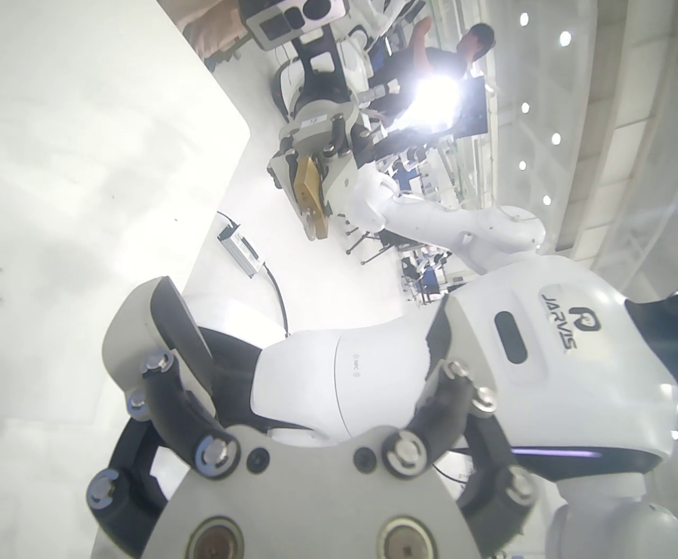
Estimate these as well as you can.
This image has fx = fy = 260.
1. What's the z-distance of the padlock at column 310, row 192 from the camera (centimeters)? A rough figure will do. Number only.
15
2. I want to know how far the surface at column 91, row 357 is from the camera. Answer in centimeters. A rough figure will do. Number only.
25
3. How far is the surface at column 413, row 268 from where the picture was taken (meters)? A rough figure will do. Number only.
5.01
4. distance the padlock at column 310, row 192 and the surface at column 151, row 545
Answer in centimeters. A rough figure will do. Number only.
15
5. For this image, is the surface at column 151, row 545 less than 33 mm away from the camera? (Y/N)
N.
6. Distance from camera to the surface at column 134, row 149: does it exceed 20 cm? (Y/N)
Y.
